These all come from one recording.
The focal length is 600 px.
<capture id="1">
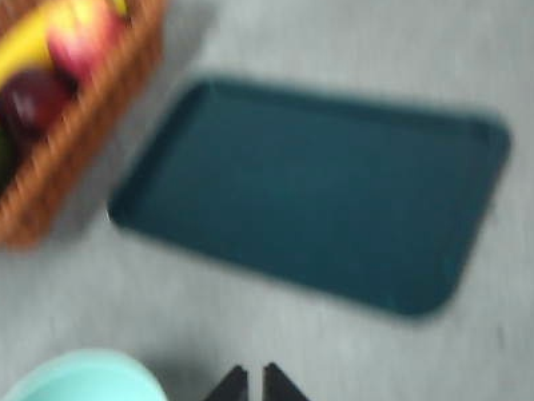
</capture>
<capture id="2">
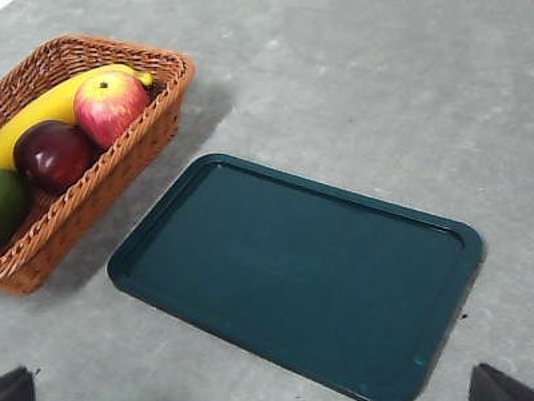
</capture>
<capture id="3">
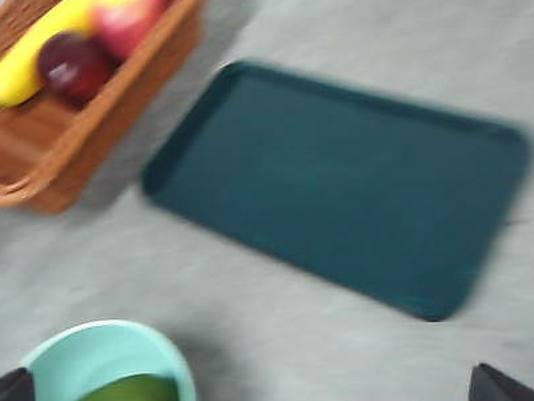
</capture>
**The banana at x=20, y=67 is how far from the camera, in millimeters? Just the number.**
535

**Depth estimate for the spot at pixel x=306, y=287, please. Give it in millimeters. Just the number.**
401

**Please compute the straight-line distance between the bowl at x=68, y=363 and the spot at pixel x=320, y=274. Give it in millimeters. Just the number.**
169

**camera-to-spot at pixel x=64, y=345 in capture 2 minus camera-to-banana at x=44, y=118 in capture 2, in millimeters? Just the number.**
-124

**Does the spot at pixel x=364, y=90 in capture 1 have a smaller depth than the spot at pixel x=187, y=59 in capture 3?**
yes

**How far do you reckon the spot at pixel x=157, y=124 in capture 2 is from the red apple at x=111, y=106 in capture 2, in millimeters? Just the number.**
47

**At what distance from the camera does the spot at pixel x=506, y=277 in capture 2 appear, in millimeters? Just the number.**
435

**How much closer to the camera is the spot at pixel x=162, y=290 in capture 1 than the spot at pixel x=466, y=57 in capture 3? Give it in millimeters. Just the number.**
68

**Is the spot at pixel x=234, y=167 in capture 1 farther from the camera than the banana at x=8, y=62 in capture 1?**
no

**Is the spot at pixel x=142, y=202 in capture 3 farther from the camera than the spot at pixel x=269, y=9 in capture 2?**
no

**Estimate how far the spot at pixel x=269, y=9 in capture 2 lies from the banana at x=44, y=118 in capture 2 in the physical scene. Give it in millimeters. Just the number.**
311

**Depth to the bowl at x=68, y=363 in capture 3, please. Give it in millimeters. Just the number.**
365

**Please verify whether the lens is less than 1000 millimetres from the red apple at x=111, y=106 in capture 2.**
yes

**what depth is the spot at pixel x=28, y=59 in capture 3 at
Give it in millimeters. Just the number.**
537

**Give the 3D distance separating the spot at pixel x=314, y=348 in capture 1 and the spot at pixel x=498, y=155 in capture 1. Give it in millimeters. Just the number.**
174

